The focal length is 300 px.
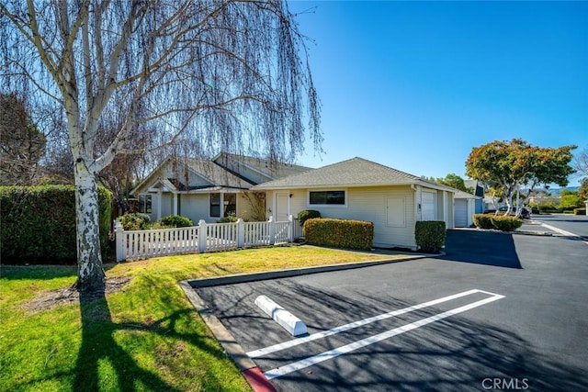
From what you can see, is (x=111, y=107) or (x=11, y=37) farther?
(x=111, y=107)

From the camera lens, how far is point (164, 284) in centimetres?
576

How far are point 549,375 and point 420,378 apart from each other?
4.27 ft

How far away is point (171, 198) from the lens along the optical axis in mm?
19344

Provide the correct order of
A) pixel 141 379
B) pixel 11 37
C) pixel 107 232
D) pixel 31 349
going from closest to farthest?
pixel 141 379 < pixel 31 349 < pixel 11 37 < pixel 107 232

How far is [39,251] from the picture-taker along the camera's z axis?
7.72m

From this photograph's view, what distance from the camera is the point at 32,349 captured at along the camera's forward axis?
3.12 metres

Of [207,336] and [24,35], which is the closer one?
[207,336]

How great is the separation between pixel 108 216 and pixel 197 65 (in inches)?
242

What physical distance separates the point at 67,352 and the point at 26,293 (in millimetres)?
3030

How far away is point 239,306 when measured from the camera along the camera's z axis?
489 centimetres

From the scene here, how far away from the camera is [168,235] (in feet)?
32.0

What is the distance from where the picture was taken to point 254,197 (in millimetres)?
18141

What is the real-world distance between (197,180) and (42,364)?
53.2ft

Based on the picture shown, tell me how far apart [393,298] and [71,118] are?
6.59m

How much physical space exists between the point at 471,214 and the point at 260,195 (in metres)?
18.6

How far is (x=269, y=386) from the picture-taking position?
8.70ft

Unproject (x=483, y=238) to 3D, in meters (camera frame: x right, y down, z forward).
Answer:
(10.07, 2.24, 15.68)

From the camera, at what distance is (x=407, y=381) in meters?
2.77

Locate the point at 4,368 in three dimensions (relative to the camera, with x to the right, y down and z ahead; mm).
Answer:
(-2724, 1623, 2775)

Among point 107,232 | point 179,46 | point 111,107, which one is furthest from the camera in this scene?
point 107,232

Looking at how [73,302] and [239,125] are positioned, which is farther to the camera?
[239,125]

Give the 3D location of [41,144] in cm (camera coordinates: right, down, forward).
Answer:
(-1136, -232, 1330)
